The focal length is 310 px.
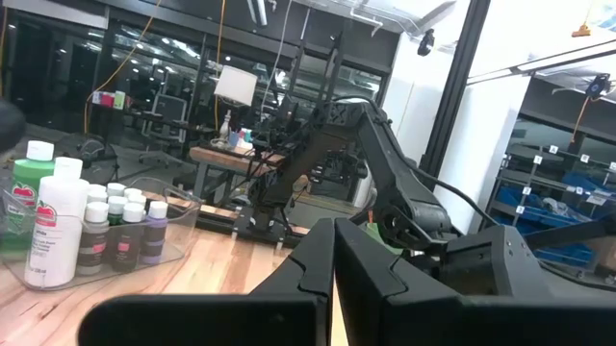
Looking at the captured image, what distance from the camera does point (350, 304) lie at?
0.081 m

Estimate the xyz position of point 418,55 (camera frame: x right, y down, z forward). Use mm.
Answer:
(1375, -1536, 3942)

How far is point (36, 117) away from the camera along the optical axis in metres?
3.733

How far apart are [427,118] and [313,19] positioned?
190.9 centimetres

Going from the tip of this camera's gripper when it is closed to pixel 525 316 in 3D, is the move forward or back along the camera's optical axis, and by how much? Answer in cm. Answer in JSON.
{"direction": "back", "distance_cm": 7.4}

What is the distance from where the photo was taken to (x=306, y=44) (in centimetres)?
385.5

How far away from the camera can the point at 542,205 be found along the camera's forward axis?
4.049 meters

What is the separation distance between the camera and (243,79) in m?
2.051

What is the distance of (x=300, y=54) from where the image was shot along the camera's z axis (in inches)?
148.73

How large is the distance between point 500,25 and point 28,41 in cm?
534.5

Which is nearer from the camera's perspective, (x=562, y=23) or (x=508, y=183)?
(x=562, y=23)

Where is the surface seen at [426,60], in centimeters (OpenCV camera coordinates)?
(148.2, -147.2, 393.4)

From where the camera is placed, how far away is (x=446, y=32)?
3722mm

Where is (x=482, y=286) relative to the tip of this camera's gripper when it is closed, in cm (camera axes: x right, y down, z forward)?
(13.5, 7.5, 15.1)

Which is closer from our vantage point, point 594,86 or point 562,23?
point 562,23

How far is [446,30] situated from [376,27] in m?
0.849

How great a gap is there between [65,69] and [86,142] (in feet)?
3.550

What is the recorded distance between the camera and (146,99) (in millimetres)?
3823

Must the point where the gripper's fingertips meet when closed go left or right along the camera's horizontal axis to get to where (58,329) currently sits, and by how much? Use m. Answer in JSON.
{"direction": "left", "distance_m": 0.286}

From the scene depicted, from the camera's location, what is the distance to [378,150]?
40.7 centimetres

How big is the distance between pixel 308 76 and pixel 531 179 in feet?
10.399

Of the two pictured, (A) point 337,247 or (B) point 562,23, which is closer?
(A) point 337,247

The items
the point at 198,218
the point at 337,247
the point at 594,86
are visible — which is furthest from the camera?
the point at 594,86

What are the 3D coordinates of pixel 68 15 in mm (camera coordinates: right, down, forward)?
(-2855, -1897, 3646)

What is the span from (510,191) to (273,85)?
337.2cm

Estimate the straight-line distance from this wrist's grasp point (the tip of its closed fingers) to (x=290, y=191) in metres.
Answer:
0.585

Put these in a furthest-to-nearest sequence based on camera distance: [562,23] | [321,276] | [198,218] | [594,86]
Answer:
1. [594,86]
2. [562,23]
3. [198,218]
4. [321,276]
